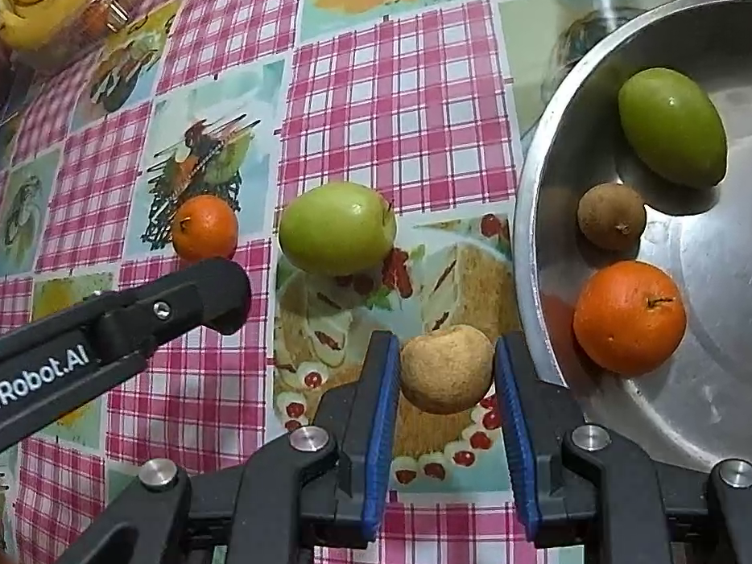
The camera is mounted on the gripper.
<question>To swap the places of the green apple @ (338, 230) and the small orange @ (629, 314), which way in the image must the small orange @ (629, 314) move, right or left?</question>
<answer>left</answer>
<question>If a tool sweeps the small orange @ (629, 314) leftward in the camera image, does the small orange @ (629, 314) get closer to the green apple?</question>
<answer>yes</answer>
